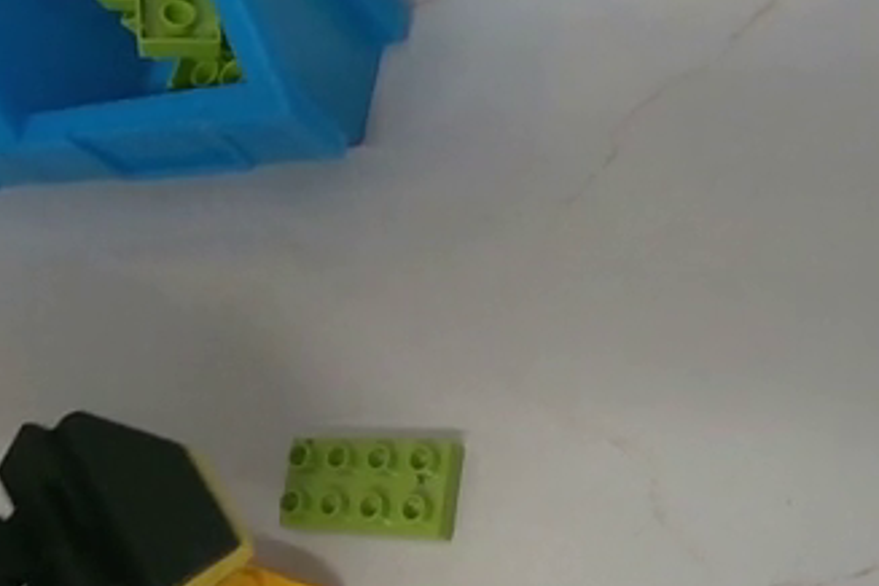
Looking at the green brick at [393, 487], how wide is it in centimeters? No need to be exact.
approx. 3 cm
